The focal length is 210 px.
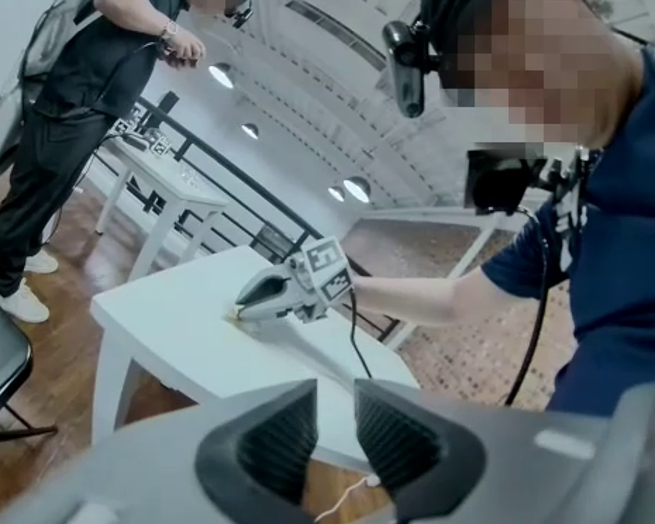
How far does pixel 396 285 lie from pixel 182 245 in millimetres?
2069

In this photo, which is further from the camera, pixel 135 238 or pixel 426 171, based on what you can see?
pixel 426 171

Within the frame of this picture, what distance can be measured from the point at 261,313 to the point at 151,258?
789 mm

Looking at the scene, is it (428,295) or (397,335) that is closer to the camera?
(428,295)

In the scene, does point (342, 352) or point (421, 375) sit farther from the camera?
point (421, 375)

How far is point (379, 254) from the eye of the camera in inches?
161.56

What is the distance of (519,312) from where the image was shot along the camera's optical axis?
53.86 inches

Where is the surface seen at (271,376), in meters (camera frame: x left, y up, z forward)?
(0.078, -0.158, 0.265)

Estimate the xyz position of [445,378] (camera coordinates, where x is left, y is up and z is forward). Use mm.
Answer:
(-1022, -986, 1537)

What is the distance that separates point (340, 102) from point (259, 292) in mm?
3846

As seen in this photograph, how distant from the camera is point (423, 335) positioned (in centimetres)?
205.0

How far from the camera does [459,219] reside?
275.9cm

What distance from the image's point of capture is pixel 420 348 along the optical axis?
1969 millimetres

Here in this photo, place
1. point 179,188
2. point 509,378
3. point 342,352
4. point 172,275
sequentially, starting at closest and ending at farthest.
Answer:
point 172,275 < point 342,352 < point 179,188 < point 509,378

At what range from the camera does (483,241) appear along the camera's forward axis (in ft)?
6.571

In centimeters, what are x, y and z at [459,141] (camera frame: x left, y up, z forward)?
(-164.8, 153.3, 225.3)

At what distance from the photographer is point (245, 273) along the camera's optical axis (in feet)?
1.720

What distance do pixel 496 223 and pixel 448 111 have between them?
1276 mm

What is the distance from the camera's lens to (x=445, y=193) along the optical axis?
11.178 ft

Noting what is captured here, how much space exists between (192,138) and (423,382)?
3027mm

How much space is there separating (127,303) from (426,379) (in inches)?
83.84

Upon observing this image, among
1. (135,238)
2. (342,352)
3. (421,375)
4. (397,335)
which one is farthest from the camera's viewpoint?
(397,335)

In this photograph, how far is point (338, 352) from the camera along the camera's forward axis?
19.13 inches
